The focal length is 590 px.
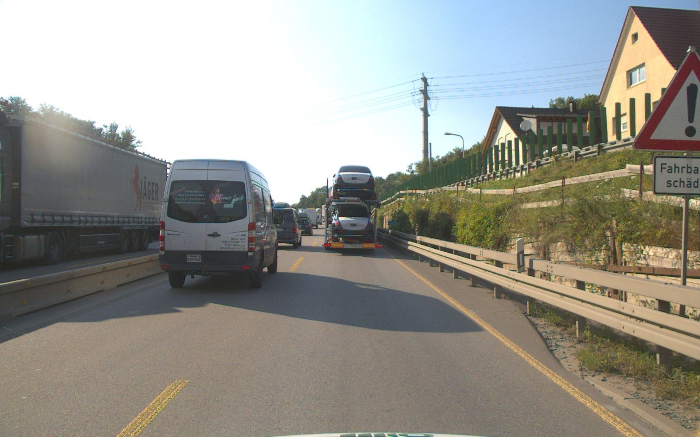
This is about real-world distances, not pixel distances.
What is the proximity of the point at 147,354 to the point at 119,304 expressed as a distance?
14.3 ft

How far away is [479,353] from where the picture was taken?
6905 millimetres

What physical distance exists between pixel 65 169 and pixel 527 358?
642 inches

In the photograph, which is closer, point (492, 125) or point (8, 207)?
point (8, 207)

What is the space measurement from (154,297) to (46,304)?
7.02 ft

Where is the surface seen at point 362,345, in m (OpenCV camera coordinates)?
(0.09, 1.53, 7.24)

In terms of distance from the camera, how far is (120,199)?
906 inches

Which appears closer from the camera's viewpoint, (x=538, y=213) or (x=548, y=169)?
(x=538, y=213)

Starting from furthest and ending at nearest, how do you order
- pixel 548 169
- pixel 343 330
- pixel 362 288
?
pixel 548 169, pixel 362 288, pixel 343 330

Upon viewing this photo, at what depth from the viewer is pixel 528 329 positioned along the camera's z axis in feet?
27.8

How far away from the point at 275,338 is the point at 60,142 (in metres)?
13.7

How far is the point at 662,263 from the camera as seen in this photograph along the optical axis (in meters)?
9.49

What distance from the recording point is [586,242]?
12.0 metres

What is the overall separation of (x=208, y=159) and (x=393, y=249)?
19.7m

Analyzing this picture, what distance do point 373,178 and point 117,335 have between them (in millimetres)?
17921

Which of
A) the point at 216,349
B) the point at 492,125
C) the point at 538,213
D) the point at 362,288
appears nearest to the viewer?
the point at 216,349

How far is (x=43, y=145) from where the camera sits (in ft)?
55.6

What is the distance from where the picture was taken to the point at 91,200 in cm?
2030

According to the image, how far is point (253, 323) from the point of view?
8.64 meters

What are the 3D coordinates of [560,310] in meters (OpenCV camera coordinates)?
(3.09, 1.37, 8.87)

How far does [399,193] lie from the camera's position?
46.0 metres

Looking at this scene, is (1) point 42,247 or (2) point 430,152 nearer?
(1) point 42,247

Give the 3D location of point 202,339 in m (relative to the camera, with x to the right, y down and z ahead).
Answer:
(-1.94, 1.51, 7.45)
